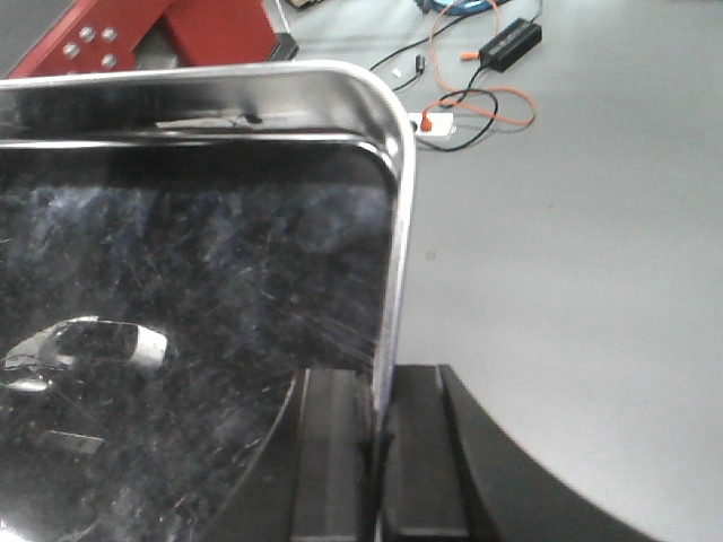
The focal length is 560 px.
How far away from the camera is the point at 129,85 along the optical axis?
22.9 cm

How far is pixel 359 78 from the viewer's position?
0.626 feet

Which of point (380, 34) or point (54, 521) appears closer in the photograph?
point (54, 521)

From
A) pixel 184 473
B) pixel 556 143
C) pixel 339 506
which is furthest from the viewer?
pixel 556 143

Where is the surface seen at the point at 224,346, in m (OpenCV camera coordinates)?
(-0.053, 0.036, 0.216)

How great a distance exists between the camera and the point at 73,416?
0.745 feet

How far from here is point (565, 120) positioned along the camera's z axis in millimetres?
1520

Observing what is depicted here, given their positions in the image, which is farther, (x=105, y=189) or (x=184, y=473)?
(x=105, y=189)

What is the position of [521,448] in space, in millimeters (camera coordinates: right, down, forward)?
(27, 32, 93)

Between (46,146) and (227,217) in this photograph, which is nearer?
(227,217)

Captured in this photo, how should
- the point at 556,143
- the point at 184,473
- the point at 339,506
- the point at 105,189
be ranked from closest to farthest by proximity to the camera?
the point at 339,506 < the point at 184,473 < the point at 105,189 < the point at 556,143

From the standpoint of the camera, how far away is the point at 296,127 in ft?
0.739

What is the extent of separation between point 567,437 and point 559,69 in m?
1.068

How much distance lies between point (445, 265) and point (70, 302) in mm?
1163

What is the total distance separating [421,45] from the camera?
187.6cm

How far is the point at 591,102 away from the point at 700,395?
83.0 centimetres

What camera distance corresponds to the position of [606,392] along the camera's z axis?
109.7 cm

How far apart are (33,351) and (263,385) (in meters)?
0.115

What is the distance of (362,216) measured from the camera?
0.697 ft

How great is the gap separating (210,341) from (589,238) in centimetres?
122.6

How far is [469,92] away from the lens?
168.1cm

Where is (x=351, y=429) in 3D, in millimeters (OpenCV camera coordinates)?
(-2, 34, 107)

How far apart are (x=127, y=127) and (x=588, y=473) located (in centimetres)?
104.0
